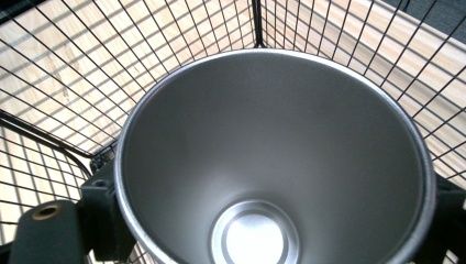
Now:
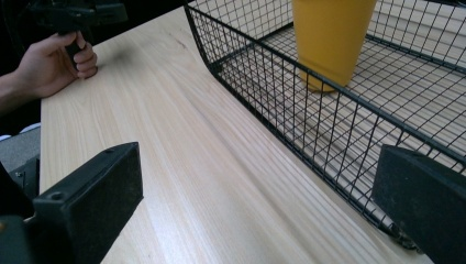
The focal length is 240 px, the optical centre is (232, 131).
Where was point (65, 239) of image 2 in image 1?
on the gripper
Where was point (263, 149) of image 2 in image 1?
out of view
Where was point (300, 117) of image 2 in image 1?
out of view
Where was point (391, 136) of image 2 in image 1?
out of view
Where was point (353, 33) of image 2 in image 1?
out of view
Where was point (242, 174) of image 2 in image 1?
out of view
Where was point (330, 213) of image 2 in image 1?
out of view
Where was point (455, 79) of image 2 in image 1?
out of view
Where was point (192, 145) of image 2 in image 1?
out of view
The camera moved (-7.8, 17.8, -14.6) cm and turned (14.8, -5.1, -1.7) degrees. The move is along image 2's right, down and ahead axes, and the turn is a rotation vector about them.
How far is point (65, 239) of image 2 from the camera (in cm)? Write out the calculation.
Match in image 1: it moves with the camera, so can't triangulate
Estimated depth ≈ 5.5 cm
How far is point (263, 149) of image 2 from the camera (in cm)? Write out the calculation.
Match in image 1: out of view, so can't triangulate
Estimated depth ≈ 25.2 cm
